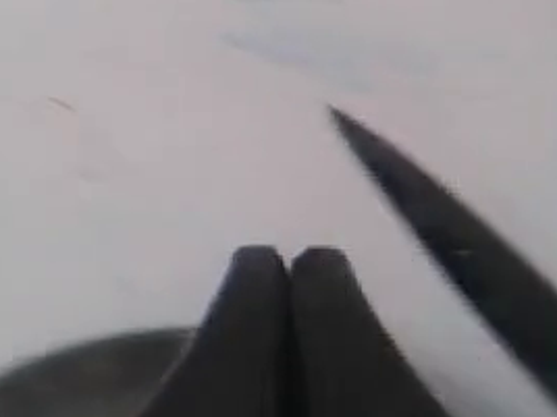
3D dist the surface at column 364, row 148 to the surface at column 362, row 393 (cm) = 40.1
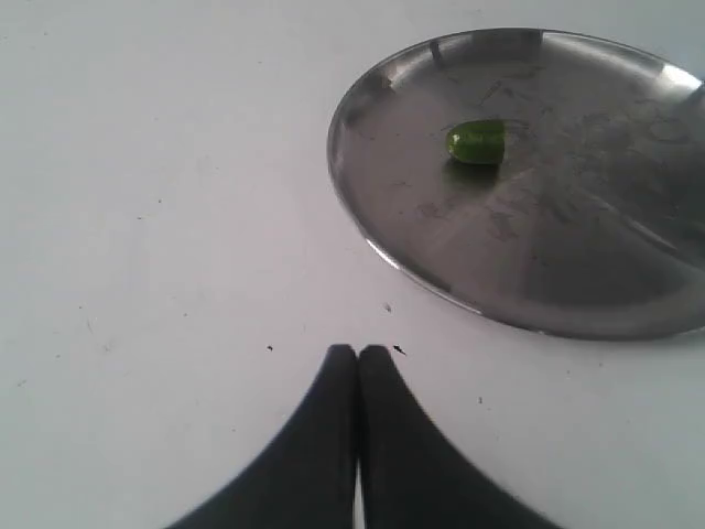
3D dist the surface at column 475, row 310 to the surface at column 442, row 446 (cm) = 18.2
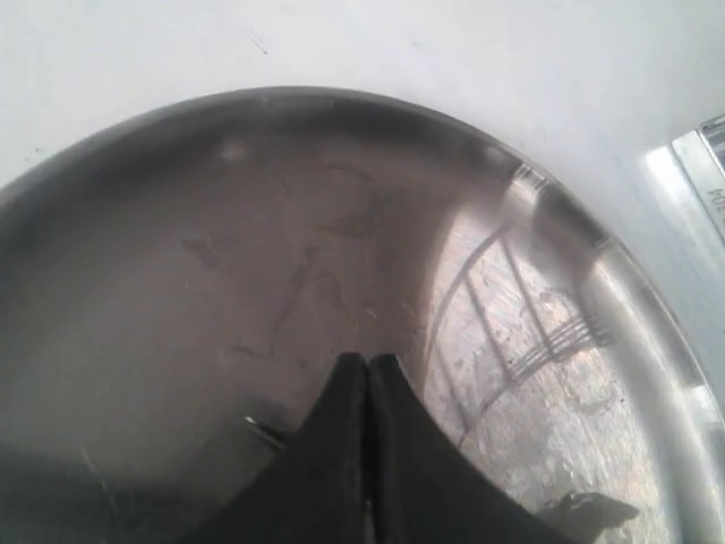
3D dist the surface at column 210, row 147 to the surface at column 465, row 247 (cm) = 9.6
